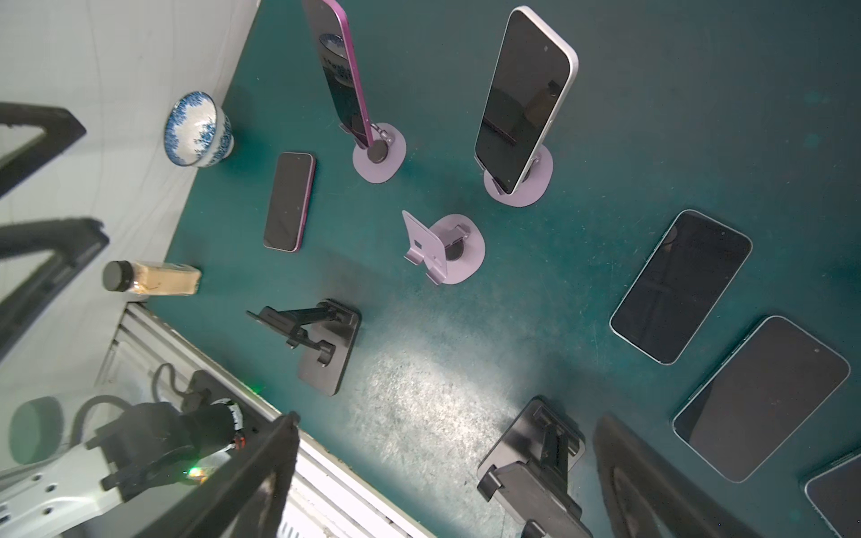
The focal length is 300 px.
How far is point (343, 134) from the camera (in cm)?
48.3
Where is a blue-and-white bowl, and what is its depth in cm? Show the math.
Location: (197, 128)
Endpoints: (199, 91), (199, 167)
Apparent span = 167 - 91 = 76 px
Real span: about 12.8 cm
Distance from the camera = focal length * real span / apparent span = 300 * 12.8 / 76 = 50.5 cm
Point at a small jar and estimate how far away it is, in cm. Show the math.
Location: (149, 277)
Endpoints: (150, 296), (152, 263)
Apparent span = sqrt((152 - 150)^2 + (296 - 263)^2) = 33 px
Real span: about 4.8 cm
Distance from the camera = focal length * real span / apparent span = 300 * 4.8 / 33 = 43.6 cm
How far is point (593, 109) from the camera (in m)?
0.374
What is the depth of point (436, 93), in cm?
44.2
